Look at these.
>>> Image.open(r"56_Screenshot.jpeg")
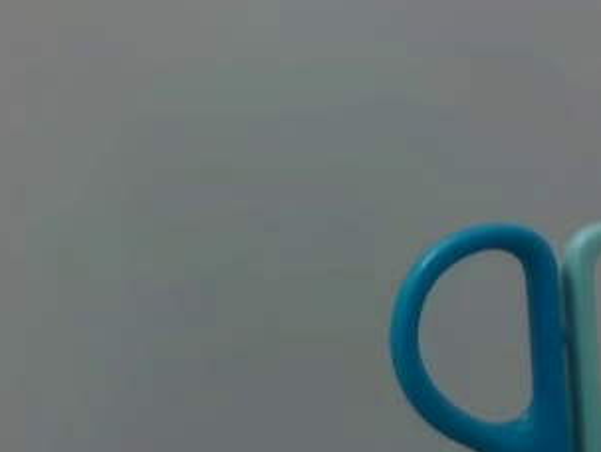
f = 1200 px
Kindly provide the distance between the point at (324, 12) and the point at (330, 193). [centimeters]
Approx. 4.6 centimetres
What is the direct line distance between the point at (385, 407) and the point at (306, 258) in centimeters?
Approx. 4.4 centimetres
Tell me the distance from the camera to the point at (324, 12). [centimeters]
Approx. 30.7 centimetres
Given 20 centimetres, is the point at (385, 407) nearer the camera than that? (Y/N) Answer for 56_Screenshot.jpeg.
N
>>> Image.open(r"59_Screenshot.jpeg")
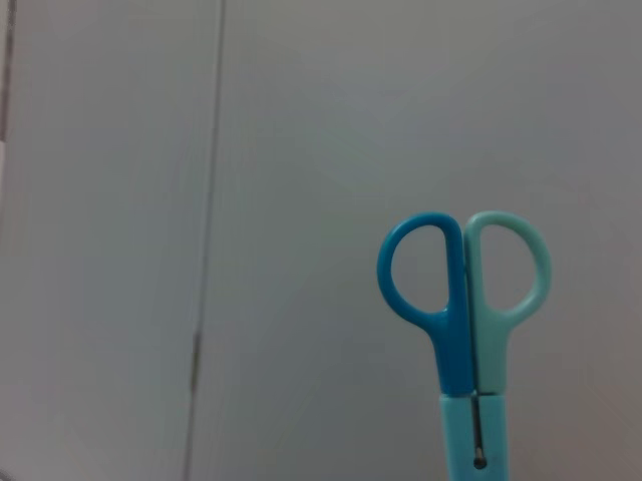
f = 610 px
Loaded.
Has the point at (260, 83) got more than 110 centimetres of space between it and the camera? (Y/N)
N
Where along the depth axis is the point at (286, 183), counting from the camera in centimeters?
Approx. 44.3 centimetres
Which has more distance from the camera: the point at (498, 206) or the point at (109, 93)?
The point at (109, 93)
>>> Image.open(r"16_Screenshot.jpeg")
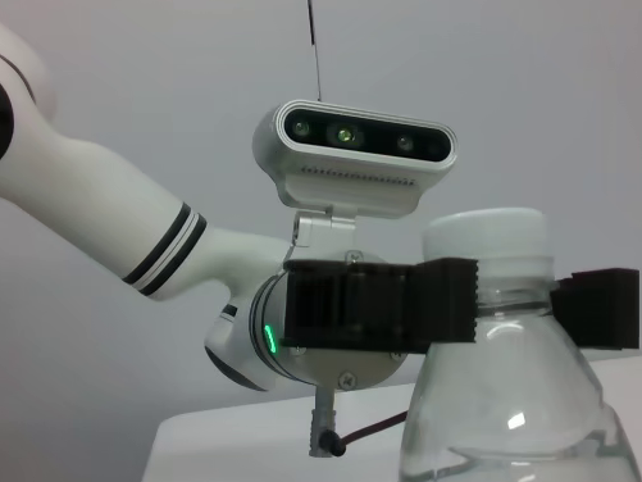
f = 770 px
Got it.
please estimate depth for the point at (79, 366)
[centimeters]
Approx. 83.5 centimetres
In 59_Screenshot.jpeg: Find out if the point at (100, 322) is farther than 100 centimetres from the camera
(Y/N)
N
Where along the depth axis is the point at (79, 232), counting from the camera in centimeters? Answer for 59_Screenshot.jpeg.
Approx. 62.5 centimetres
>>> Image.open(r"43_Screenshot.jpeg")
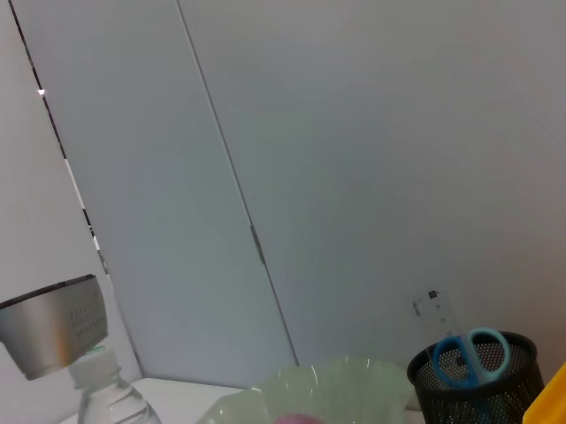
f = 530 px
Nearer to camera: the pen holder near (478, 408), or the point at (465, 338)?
The pen holder near (478, 408)
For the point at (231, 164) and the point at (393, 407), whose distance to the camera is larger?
The point at (231, 164)
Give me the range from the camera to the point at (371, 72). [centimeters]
Approx. 44.5 centimetres
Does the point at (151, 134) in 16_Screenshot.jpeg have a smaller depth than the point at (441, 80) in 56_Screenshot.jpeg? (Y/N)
N
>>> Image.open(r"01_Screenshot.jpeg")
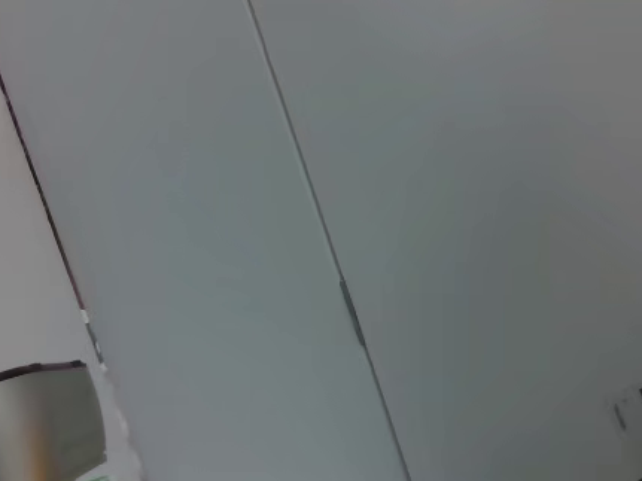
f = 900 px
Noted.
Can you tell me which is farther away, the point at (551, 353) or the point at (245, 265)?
The point at (245, 265)
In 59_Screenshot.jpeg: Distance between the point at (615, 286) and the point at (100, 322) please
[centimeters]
Approx. 46.6 centimetres
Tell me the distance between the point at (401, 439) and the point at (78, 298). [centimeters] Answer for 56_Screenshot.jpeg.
Approx. 11.0 centimetres
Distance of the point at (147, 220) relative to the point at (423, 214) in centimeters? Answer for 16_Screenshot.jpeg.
Approx. 44.4 centimetres
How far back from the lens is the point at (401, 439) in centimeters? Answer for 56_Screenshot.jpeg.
Approx. 30.3 centimetres
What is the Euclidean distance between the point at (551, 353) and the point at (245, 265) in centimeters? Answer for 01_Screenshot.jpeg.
Approx. 27.8 centimetres
